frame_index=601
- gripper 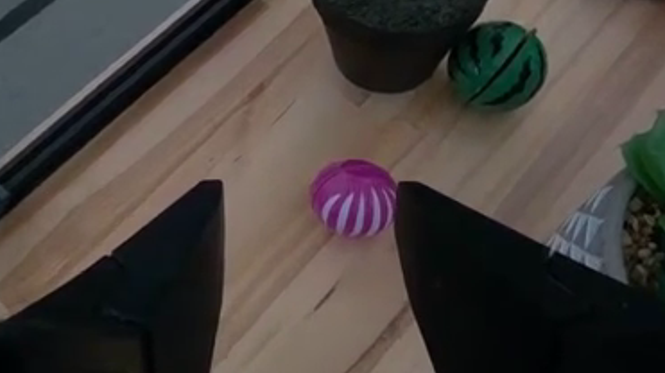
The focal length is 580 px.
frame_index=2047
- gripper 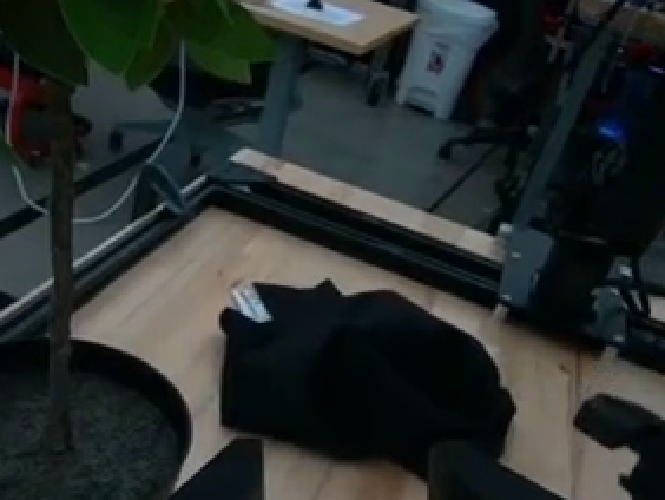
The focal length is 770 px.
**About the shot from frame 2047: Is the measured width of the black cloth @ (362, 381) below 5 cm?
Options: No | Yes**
No

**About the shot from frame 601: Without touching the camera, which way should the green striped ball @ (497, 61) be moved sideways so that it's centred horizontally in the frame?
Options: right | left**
left

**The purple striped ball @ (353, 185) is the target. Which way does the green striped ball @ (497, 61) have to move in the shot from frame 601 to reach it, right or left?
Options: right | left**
left

